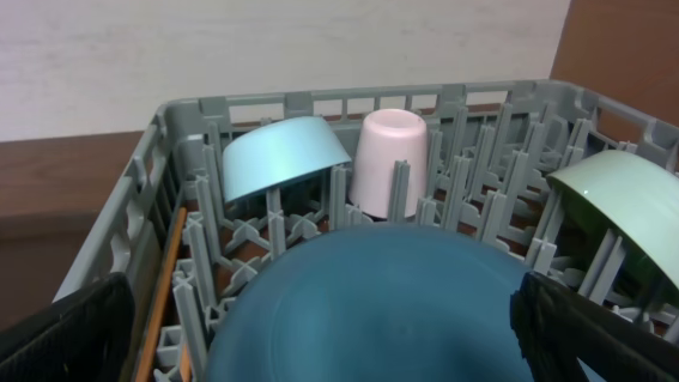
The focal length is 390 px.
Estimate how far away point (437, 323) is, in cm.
16.6
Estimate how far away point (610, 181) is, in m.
0.255
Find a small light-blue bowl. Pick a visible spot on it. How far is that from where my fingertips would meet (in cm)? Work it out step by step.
Where the fingertips would meet: at (316, 307), depth ~ 9.5 cm
Small light-blue bowl: at (292, 147), depth ~ 30.4 cm
Ahead = object depth - fingertip depth = 30.4 - 9.5 = 20.9 cm
Right of the fingertips ~ -1.9 cm
Down from the fingertips ~ -4.8 cm
Distance = sqrt(ahead**2 + right**2 + down**2) = sqrt(20.9**2 + (-1.9)**2 + (-4.8)**2) = 21.5 cm
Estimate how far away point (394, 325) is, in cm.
16.8
